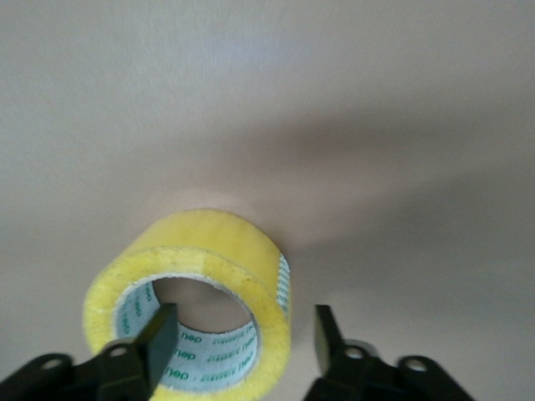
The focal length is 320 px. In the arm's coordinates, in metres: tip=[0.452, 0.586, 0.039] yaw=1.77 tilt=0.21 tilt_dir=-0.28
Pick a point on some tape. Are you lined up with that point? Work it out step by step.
Tape: pixel (200, 276)
Where the gripper would land: (248, 319)
Gap right in the image ≈ -0.021 m
Gap up in the image ≈ 0.029 m
Image right, in the arm's axes = (cos(yaw), sin(yaw)) = (cos(1.77), sin(1.77)) = (-0.198, 0.980)
Image up, in the arm's axes = (-sin(yaw), cos(yaw)) = (-0.980, -0.198)
Move = gap right * image right + gap up * image up = -0.021 * (-0.198, 0.980) + 0.029 * (-0.980, -0.198) = (-0.024, -0.026) m
New position = tip + move = (0.452, 0.586) + (-0.024, -0.026) = (0.428, 0.560) m
Length of the move = sqrt((-0.024)^2 + (-0.026)^2) = 0.035 m
Lined up (within 0.02 m)? 0.035 >= 0.02, so no
